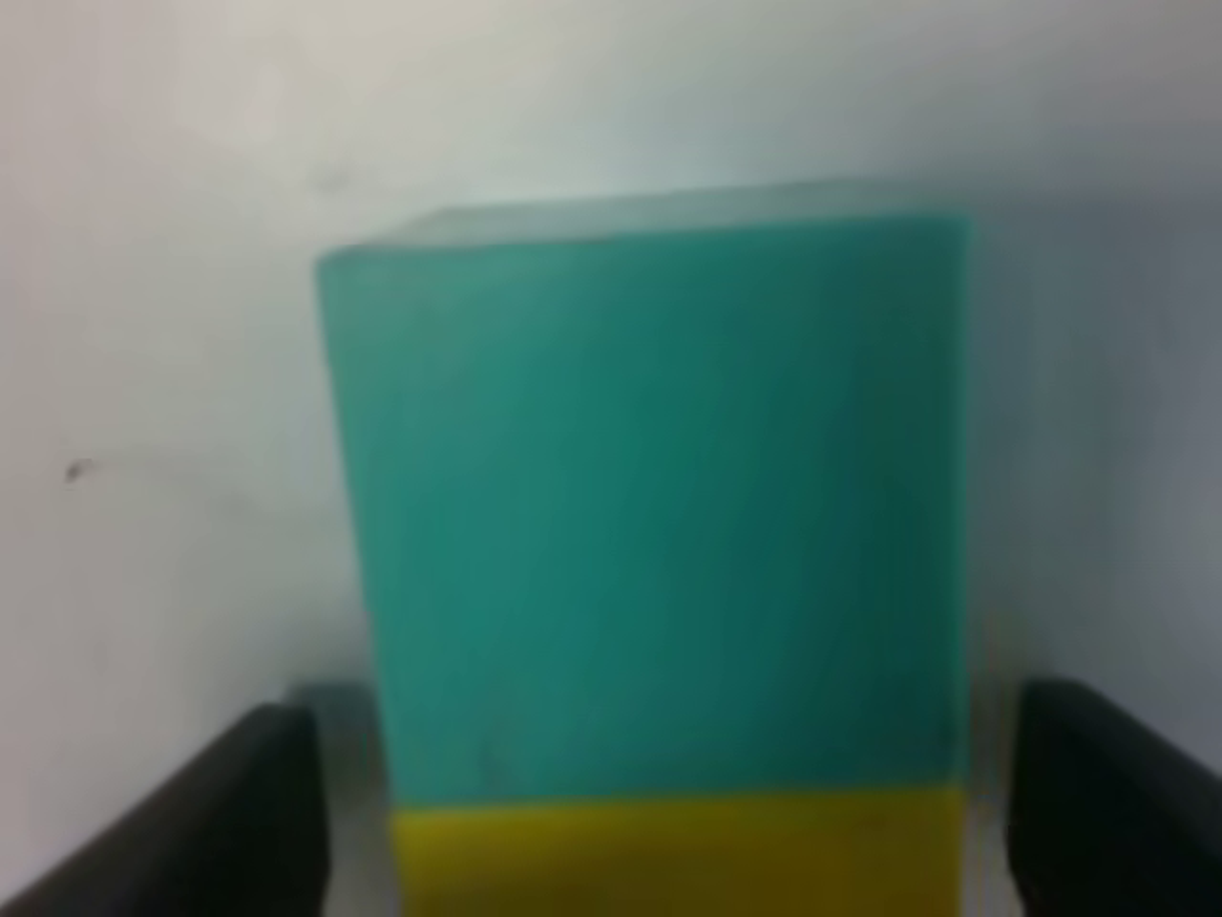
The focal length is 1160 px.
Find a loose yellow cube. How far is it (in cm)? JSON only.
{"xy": [676, 860], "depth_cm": 9.7}
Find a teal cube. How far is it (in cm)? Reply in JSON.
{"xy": [661, 507], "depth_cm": 8.8}
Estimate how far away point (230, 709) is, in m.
0.118
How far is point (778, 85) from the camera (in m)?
0.102
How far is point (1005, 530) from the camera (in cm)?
11.3
